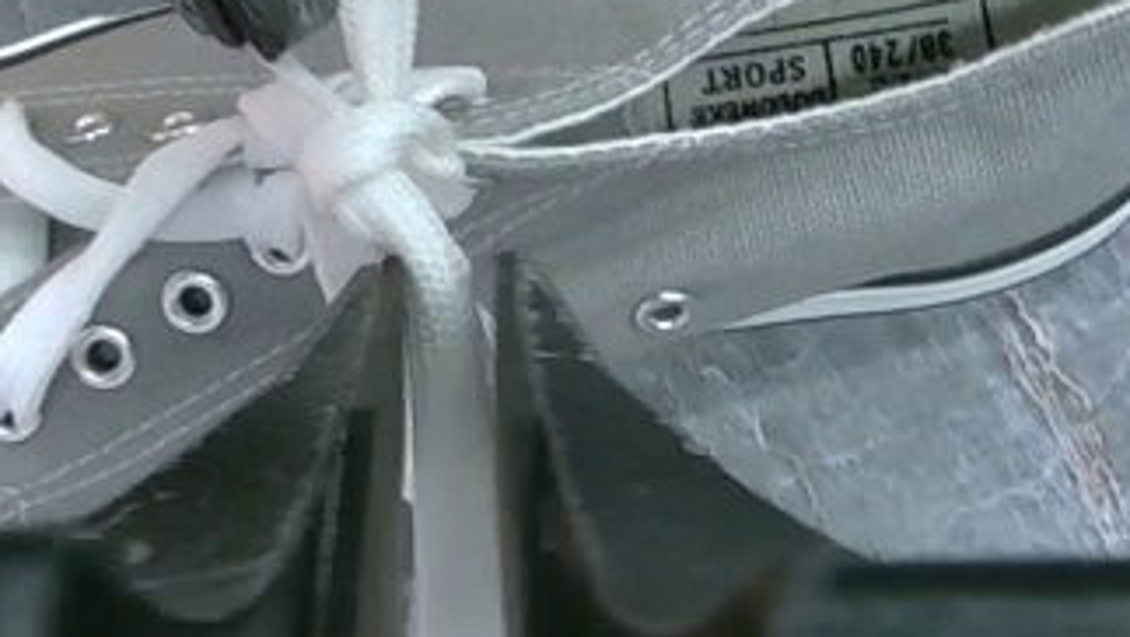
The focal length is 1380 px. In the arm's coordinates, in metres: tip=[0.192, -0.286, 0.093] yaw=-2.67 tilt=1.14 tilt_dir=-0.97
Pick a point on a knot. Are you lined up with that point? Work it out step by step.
Knot: pixel (351, 138)
Spot straight below the gripper: (449, 295)
Offset right in the picture ≈ -0.010 m
Offset up in the picture ≈ 0.016 m
Picture right, in the arm's axes = (cos(yaw), sin(yaw)) = (cos(-2.67), sin(-2.67)) = (-0.891, -0.454)
Picture up, in the arm's axes = (-sin(yaw), cos(yaw)) = (0.454, -0.891)
Move = offset right × picture right + offset up × picture up = -0.010 × (-0.891, -0.454) + 0.016 × (0.454, -0.891) = (0.016, -0.010) m
Target = tip + move = (0.192, -0.286) + (0.016, -0.010) = (0.208, -0.296) m
Length of the move = √(0.016² + (-0.010)²) = 0.019 m
Lined up (within 0.02 m)? 0.019 < 0.02, so yes
